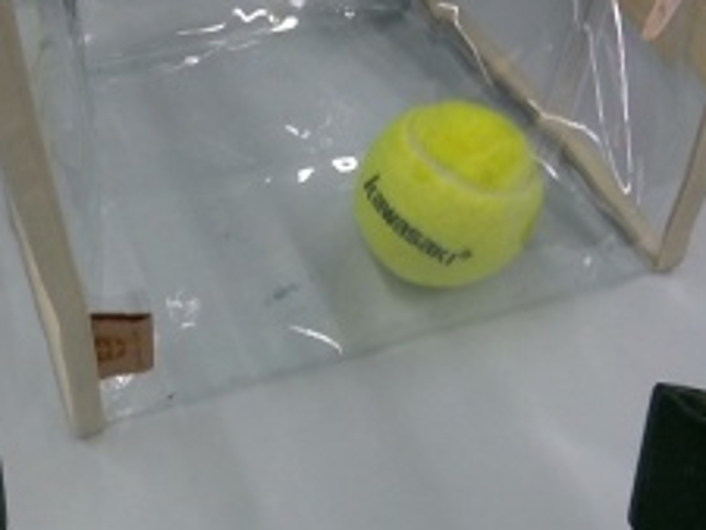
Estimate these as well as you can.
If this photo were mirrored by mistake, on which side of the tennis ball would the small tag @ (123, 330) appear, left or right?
right
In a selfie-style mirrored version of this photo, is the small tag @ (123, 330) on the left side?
no
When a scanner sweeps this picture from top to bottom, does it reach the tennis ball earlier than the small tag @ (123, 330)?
yes
